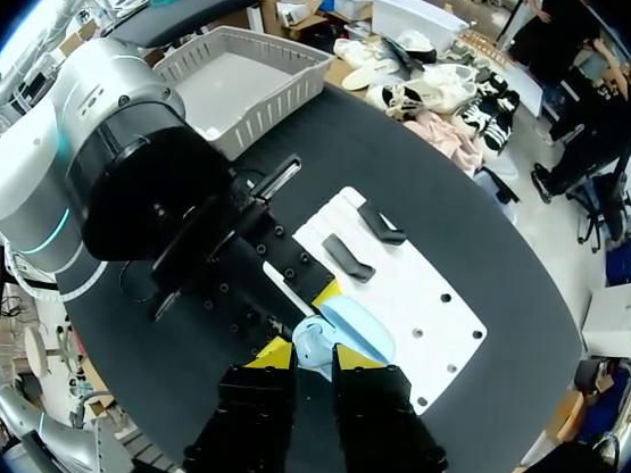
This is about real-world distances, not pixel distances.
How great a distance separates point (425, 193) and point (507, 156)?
1.592m

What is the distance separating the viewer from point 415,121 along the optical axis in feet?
2.147

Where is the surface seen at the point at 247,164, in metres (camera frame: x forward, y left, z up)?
(0.343, 0.103, 0.111)

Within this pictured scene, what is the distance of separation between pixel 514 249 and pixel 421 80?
54.5cm

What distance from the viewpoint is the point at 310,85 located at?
0.343m

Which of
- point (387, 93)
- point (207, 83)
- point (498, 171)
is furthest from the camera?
point (498, 171)

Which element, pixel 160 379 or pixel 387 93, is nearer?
pixel 160 379

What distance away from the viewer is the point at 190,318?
0.282 metres

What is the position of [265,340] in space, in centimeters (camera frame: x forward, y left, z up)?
(12.1, 2.8, -5.7)

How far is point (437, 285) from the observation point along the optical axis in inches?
11.17

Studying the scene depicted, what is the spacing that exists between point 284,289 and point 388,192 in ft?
0.639

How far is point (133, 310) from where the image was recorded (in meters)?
0.283

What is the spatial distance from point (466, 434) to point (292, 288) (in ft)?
1.293

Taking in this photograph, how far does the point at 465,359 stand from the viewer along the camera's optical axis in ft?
0.836

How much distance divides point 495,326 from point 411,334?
0.156 metres

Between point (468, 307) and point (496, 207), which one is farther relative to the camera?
point (496, 207)

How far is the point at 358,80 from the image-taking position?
68.7cm

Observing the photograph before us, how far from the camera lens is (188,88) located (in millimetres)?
410

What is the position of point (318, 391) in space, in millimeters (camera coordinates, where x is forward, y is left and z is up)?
(257, -4, -195)

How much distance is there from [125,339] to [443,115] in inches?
40.88

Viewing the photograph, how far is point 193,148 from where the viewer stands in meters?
0.081

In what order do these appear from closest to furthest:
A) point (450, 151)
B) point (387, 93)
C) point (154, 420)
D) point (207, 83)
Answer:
point (154, 420)
point (207, 83)
point (450, 151)
point (387, 93)
